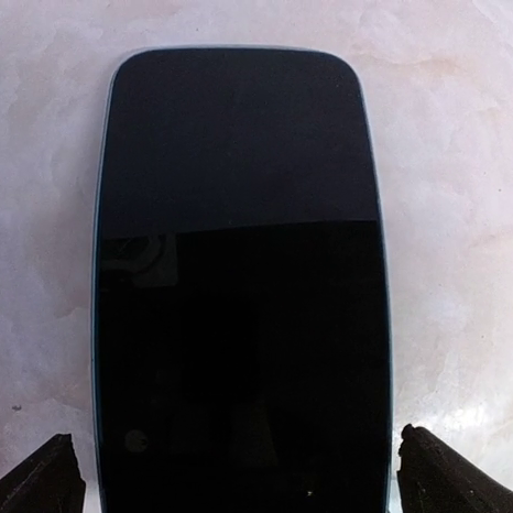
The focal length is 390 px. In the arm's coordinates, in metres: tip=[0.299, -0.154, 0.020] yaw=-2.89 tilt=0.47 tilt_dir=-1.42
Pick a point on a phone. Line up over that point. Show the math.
Phone: at (241, 327)
Spot straight below the gripper: (239, 457)
Offset right in the picture ≈ 0.001 m
Offset up in the picture ≈ 0.036 m
Picture right, in the arm's axes = (cos(yaw), sin(yaw)) = (cos(-2.89), sin(-2.89)) = (-0.969, -0.249)
Picture up, in the arm's axes = (-sin(yaw), cos(yaw)) = (0.249, -0.969)
Move = offset right × picture right + offset up × picture up = 0.001 × (-0.969, -0.249) + 0.036 × (0.249, -0.969) = (0.008, -0.035) m
New position = tip + move = (0.299, -0.154) + (0.008, -0.035) = (0.307, -0.189) m
Length of the move = √(0.008² + (-0.035)²) = 0.036 m
Lined up to begin with (within 0.02 m)? 0.036 ≥ 0.02, so no
